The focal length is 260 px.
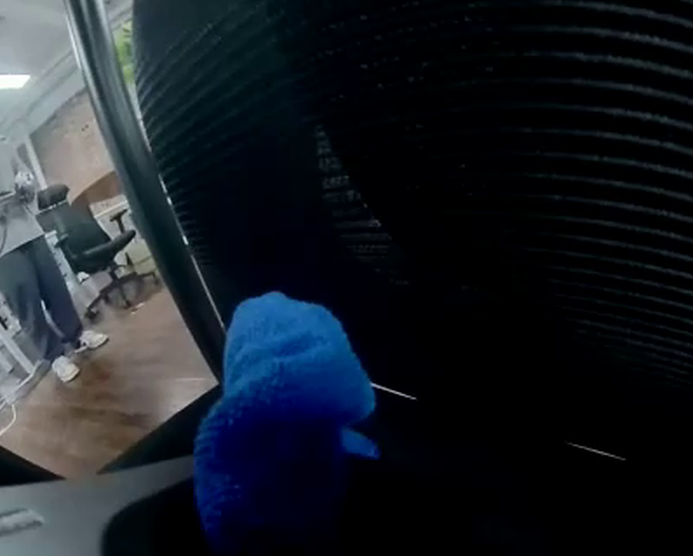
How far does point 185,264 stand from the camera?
305 millimetres

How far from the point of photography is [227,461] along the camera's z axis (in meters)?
0.053

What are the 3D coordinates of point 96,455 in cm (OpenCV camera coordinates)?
(-80.5, 58.2, 49.7)

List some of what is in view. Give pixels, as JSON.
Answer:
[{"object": "standing person", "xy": [7, 241]}]

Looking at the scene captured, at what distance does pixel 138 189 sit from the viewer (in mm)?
245

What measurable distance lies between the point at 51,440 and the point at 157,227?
1.177 metres

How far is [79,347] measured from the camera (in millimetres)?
1019

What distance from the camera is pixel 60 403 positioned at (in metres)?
0.680

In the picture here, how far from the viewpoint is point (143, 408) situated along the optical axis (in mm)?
697

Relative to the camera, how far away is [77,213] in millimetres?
1469

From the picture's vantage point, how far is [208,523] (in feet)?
0.153

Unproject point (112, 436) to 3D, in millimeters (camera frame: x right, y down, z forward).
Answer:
(-789, 540, 575)

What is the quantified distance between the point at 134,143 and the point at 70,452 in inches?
43.17
